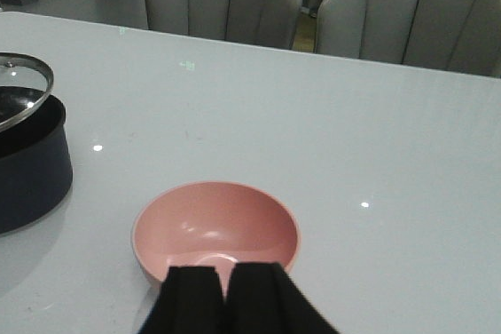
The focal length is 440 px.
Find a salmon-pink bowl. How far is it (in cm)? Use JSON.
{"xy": [218, 224], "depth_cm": 40.9}
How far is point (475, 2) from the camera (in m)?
0.989
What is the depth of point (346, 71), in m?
0.765
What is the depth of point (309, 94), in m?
0.692
